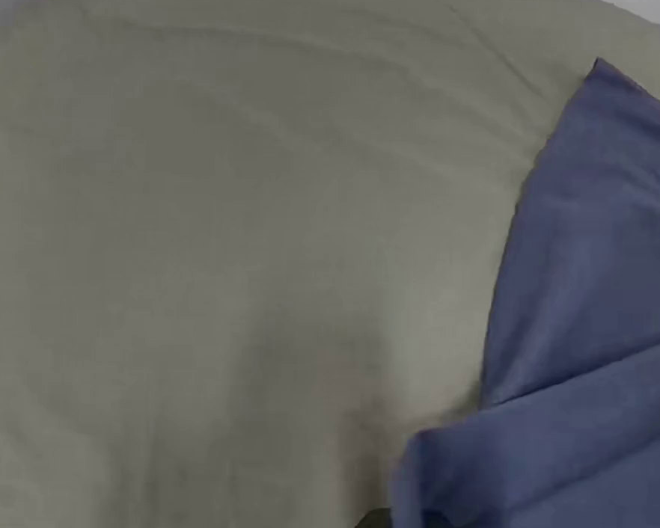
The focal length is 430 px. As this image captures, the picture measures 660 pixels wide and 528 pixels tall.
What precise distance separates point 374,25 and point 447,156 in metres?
0.20

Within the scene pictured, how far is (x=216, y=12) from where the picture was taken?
0.37 meters

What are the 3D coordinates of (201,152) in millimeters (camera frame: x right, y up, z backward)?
(-66, 58, -211)

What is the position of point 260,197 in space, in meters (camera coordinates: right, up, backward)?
(-0.031, 0.030, -0.188)

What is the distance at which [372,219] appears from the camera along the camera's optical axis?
7.06 inches

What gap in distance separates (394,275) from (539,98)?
0.659ft

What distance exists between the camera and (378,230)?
0.575 ft

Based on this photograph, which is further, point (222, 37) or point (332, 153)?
point (222, 37)

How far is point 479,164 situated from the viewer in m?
0.21

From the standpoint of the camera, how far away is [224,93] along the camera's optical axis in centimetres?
25.0

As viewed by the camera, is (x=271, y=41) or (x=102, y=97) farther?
(x=271, y=41)

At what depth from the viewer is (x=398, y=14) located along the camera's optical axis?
1.194 feet

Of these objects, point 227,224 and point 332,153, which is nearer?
point 227,224

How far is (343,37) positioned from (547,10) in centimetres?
37.9

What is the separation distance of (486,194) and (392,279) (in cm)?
7.2

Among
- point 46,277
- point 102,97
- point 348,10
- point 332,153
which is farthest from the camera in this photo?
point 348,10

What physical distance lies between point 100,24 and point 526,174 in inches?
18.07

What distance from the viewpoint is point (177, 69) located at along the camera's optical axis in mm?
280

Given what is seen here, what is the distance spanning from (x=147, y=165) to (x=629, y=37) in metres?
0.68

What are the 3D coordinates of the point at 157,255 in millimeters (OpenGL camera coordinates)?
(-72, 5, -170)

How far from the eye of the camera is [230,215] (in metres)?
0.18

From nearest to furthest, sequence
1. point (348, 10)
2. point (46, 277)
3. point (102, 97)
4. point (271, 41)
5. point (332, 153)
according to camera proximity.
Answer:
1. point (46, 277)
2. point (332, 153)
3. point (102, 97)
4. point (271, 41)
5. point (348, 10)

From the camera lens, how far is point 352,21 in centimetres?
34.2
